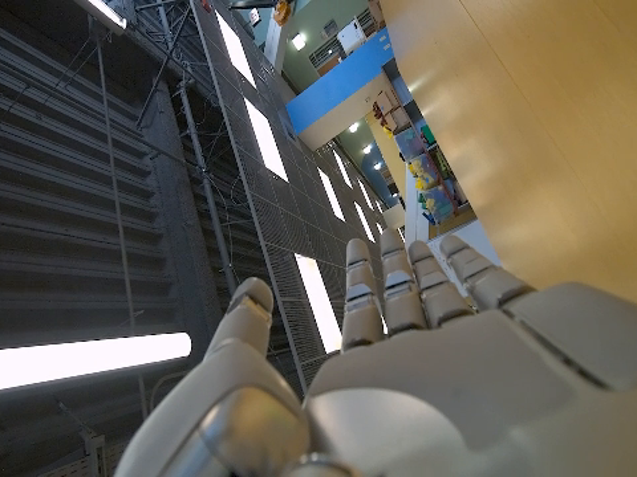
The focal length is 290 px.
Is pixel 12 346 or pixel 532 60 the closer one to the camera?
pixel 532 60

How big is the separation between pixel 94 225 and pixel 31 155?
25.10 inches

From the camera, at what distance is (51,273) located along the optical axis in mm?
2075

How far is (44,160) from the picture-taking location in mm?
2444

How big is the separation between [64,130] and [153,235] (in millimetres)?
1066

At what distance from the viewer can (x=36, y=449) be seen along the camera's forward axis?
4.486 feet

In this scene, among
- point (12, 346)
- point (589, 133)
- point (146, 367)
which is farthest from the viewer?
point (146, 367)

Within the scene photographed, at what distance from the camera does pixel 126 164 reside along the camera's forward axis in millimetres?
3054

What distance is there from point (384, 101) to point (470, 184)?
537.9 cm

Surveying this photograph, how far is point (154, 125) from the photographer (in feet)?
11.333

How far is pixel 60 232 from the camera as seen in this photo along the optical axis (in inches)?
89.67

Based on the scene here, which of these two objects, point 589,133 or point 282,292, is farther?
point 282,292

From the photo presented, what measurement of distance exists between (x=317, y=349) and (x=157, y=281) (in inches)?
63.83

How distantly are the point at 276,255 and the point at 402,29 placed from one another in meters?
2.347

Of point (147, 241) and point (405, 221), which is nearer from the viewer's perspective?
point (147, 241)

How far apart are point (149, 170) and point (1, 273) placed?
1.644m

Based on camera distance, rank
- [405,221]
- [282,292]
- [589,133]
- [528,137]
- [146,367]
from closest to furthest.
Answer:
1. [589,133]
2. [528,137]
3. [146,367]
4. [282,292]
5. [405,221]

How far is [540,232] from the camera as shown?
568 millimetres

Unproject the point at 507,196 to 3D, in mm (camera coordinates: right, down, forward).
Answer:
(426, -85, 657)

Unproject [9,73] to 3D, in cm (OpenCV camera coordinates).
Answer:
(-250.6, -122.8, 251.5)

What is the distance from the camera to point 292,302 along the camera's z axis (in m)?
2.908

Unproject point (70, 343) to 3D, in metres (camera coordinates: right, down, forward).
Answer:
(-1.096, 0.432, 1.309)

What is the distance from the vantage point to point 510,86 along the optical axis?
0.433 meters
